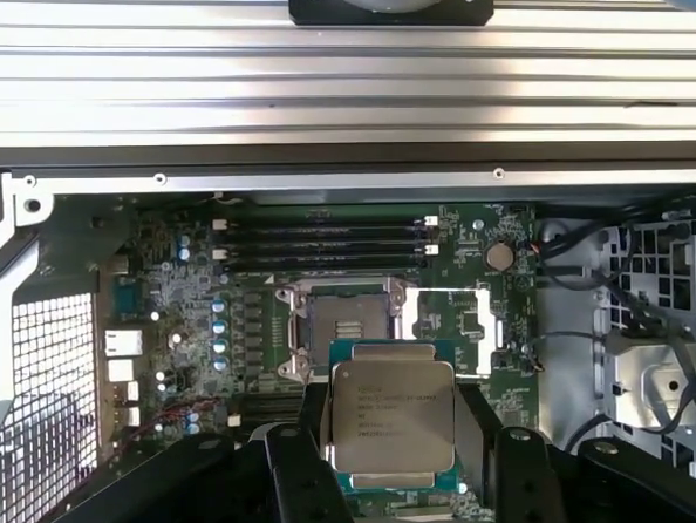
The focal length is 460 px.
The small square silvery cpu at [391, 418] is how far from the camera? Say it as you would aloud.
sixteen centimetres
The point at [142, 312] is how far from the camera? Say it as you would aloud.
thirty-three centimetres
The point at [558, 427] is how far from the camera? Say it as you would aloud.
thirty-seven centimetres
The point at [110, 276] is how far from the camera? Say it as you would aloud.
thirty-one centimetres
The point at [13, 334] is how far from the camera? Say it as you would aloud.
twenty centimetres
